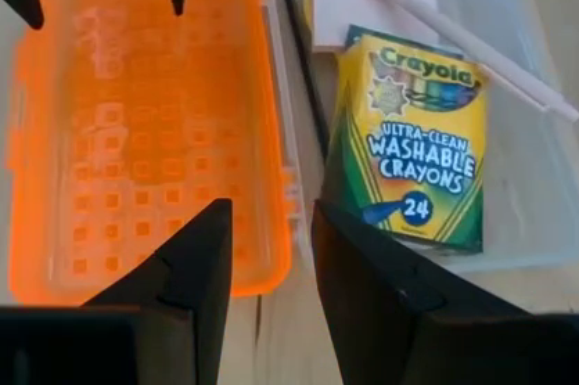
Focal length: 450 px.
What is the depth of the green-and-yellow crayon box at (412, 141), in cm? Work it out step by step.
True size ≈ 7.4 cm
Edge pixels: (332, 137), (484, 145)
Size in the image = √((484 - 332)² + (145 - 137)²) = 152 px
Distance from the camera = focal length · true size / size in the image = 450 · 7.4 / 152 = 21.9 cm
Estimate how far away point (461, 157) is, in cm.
21.3
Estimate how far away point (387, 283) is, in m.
0.065
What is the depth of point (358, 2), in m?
0.263
